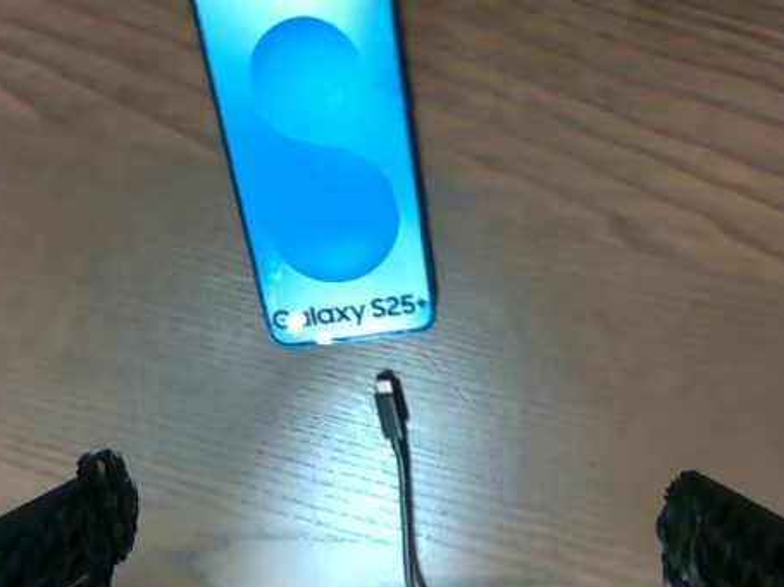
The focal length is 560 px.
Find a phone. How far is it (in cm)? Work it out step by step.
Location: (302, 54)
Edge pixels: (232, 176), (416, 150)
Size in the image = √((416 − 232)² + (176 − 150)²) = 186 px
Actual size ≈ 7.4 cm
Depth = focal length × actual size / size in the image = 560 × 7.4 / 186 = 22.3 cm
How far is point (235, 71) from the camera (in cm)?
21.0
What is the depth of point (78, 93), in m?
0.22
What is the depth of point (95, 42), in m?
0.22
